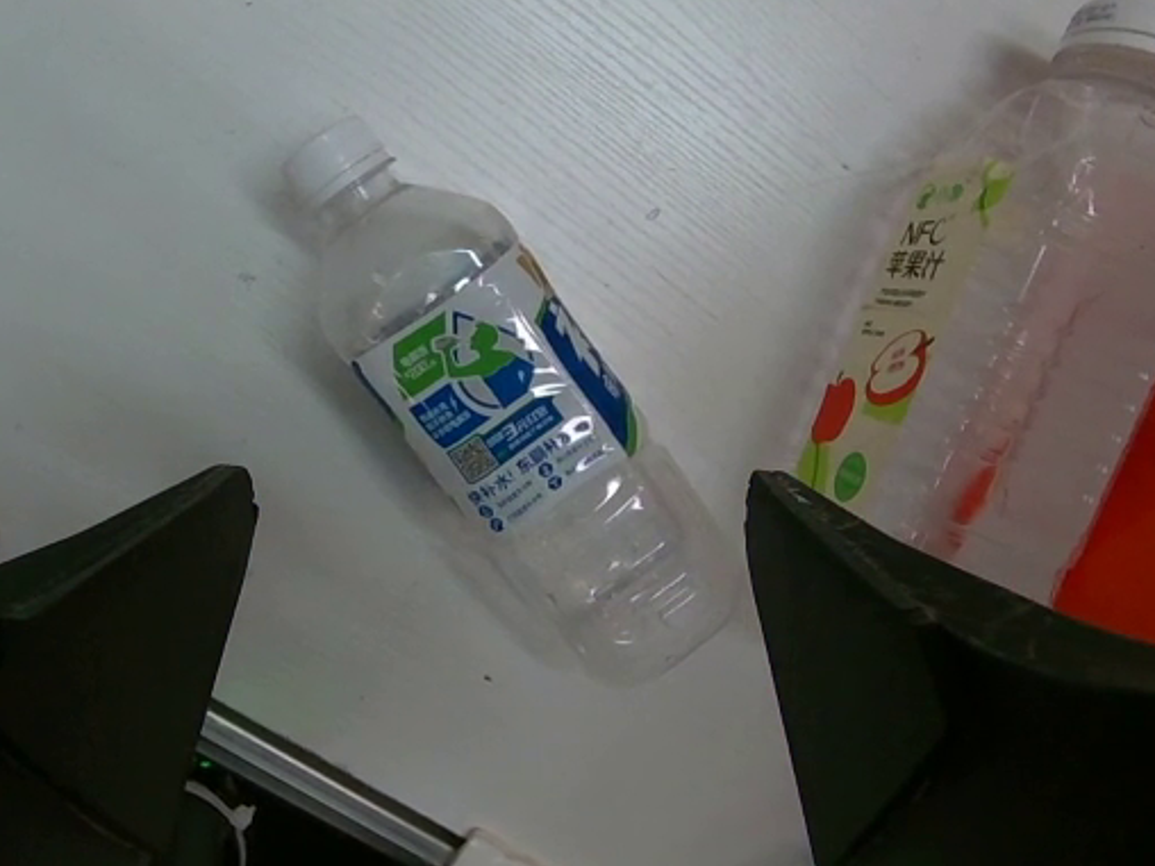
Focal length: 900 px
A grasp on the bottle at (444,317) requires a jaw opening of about 0.06 metres.
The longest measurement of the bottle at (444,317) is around 0.19 metres.
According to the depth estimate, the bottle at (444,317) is 0.25 metres from the camera.
